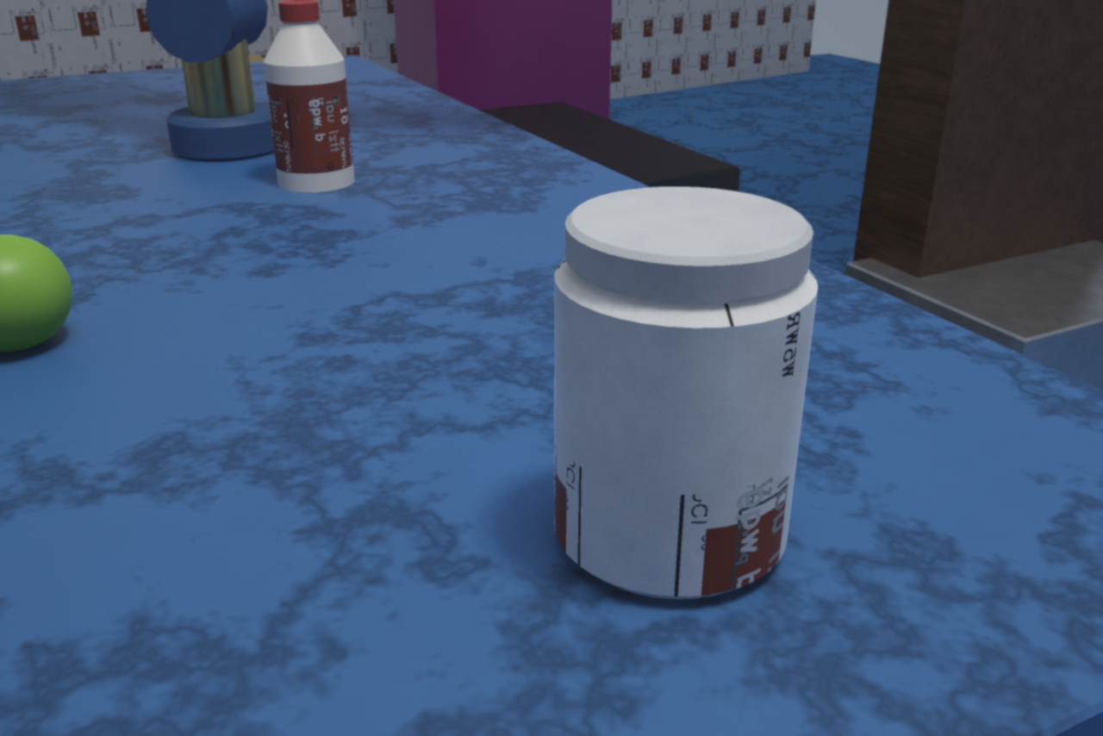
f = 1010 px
**Question:** Quick one: depth of the bottle at (308,103)?
**Answer:** 77.6 cm

**Question:** Nearer to camera: pixel (221,132), or pixel (912,666)?
**Answer:** Pixel (912,666)

**Question:** Could you check if the jar at (680,386) is closer to the camera than 60 cm?
**Answer:** Yes

**Question:** Is pixel (727,227) less than 20 cm out from the lens?
**Answer:** No

**Question:** Measured from the camera, is pixel (475,67) farther than pixel (455,481)?
**Answer:** Yes

**Question:** Can you tell how far pixel (464,128) is from the camera?
**Answer:** 101.6 cm

